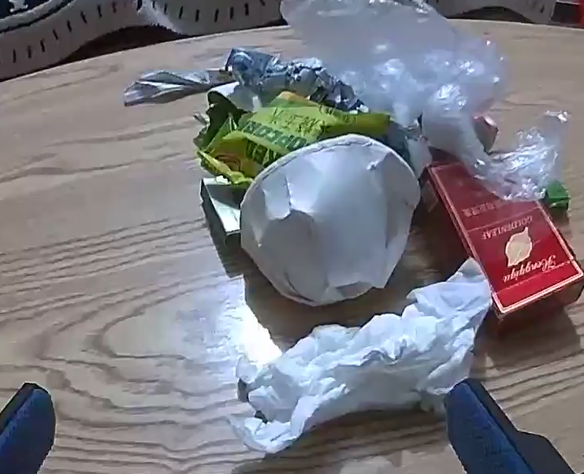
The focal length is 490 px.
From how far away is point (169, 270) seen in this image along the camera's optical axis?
9.91 inches

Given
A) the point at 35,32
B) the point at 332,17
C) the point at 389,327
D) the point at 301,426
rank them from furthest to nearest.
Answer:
the point at 35,32 > the point at 332,17 > the point at 389,327 > the point at 301,426

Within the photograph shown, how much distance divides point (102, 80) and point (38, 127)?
87 mm

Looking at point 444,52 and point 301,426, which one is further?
point 444,52

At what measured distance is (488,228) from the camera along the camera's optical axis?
226 mm

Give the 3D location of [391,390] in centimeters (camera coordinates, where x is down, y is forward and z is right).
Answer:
(6.0, 18.1, 4.0)

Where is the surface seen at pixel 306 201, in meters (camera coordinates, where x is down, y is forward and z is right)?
(-0.015, 0.199, 0.006)

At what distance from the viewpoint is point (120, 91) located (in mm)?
404

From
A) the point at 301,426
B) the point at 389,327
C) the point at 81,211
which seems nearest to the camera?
the point at 301,426

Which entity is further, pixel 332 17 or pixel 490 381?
pixel 332 17

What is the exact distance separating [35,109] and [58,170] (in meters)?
0.119

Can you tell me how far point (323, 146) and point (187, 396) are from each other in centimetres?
12.4

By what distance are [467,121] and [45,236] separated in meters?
0.252

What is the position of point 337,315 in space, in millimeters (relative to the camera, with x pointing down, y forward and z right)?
(38, 232, 22)

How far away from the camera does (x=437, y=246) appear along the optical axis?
264mm

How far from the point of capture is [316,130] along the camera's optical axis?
24.3 cm

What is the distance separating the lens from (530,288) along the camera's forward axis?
0.682ft

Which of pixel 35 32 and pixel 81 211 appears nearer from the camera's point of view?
pixel 81 211

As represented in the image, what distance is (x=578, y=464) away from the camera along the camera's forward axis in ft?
0.558

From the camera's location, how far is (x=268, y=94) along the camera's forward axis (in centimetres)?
29.6

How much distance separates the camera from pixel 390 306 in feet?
0.772

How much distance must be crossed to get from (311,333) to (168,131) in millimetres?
216
